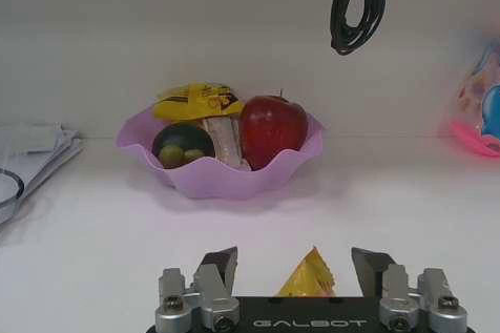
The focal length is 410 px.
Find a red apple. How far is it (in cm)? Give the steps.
Location: (271, 127)
Edges: (240, 135), (308, 127)
Size in the image = sqrt((308 - 240)^2 + (135 - 127)^2) = 68 px
Real size: about 7.3 cm
Distance from the camera = focal length * real size / size in the image = 410 * 7.3 / 68 = 44.0 cm
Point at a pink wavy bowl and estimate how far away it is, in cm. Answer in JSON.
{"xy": [222, 170], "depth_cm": 36.4}
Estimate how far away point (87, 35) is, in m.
0.485
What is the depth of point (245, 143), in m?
0.443
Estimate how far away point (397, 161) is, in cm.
50.8
